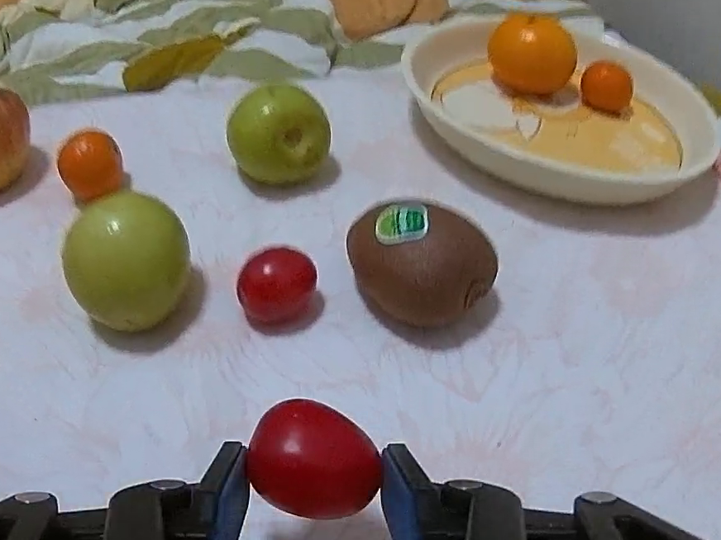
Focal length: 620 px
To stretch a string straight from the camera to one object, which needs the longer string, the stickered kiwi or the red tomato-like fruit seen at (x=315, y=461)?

The stickered kiwi

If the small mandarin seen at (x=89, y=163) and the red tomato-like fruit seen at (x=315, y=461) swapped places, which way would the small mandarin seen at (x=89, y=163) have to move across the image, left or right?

Right

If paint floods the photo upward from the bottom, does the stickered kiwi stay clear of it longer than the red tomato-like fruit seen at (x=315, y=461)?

Yes

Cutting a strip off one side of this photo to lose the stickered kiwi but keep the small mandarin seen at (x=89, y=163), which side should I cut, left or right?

Right

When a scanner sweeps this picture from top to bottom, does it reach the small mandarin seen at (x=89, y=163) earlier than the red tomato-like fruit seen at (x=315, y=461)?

Yes

